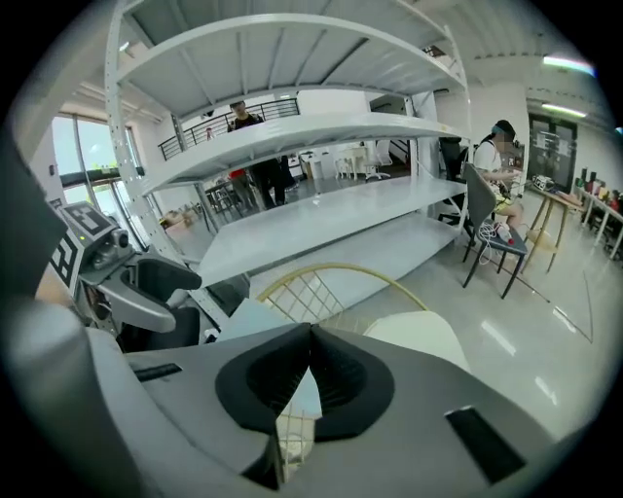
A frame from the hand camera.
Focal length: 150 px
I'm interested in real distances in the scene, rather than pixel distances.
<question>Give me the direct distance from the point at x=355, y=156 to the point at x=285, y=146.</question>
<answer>2779 millimetres or so.</answer>
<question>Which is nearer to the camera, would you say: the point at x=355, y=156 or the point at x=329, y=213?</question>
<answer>It looks like the point at x=329, y=213 is nearer.</answer>
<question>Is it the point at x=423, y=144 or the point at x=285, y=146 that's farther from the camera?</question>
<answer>The more distant is the point at x=423, y=144.</answer>
